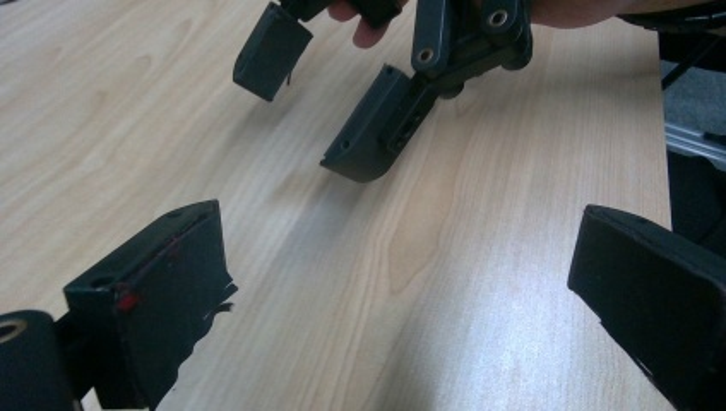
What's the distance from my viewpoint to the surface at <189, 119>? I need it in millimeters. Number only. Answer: 233
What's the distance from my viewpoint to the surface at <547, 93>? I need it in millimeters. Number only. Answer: 256
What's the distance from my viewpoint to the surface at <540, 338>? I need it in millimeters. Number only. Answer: 164
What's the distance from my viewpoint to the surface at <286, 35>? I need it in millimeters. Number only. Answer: 180
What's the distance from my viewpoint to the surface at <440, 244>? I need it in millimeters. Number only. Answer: 189
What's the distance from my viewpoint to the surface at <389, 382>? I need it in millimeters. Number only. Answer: 152
